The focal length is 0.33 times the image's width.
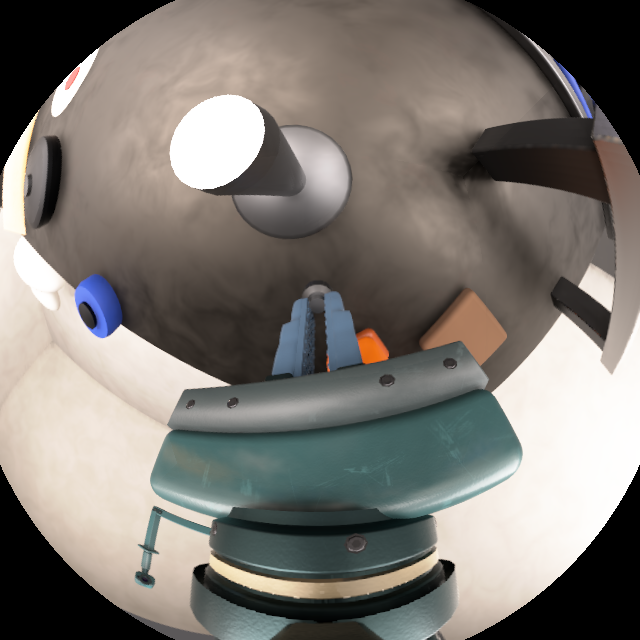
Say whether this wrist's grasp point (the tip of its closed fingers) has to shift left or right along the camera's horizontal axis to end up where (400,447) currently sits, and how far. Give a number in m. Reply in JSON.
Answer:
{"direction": "right", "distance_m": 0.019}

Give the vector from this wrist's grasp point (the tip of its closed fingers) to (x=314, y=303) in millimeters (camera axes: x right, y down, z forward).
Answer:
(-3, -2, -8)

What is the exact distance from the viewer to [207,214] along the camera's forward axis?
6.85 inches

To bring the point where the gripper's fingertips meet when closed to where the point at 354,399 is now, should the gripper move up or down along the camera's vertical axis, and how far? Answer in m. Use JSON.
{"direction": "down", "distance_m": 0.031}

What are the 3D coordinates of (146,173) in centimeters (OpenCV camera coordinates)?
(-19.3, -16.3, 13.7)

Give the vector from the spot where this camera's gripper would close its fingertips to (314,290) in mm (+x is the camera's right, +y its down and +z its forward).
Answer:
(-3, -11, -6)

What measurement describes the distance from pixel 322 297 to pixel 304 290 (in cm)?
1.5

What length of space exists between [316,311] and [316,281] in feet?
0.07

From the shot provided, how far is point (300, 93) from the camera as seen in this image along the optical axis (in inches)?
4.40

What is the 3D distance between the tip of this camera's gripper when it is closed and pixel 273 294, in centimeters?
9.0

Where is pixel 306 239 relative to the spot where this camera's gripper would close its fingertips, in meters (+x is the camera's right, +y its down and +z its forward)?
(-0.013, -0.068, 0.041)

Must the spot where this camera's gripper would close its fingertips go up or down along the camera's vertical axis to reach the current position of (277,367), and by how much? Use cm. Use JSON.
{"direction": "down", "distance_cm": 3.1}

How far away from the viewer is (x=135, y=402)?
194.1 centimetres

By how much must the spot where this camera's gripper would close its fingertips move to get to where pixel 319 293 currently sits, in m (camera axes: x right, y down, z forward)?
(0.000, -0.009, -0.006)

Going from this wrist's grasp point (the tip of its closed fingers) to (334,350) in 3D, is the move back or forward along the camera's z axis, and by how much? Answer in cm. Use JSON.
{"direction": "back", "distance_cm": 5.8}

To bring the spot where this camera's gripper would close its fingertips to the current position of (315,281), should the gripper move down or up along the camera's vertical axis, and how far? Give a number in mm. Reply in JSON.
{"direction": "up", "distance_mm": 19}

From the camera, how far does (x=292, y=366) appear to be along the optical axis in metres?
0.09

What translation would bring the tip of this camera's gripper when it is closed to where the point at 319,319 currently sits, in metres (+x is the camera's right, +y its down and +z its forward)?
(0.000, 0.009, 0.090)

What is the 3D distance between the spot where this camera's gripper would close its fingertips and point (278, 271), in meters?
0.08

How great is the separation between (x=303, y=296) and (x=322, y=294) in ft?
0.05
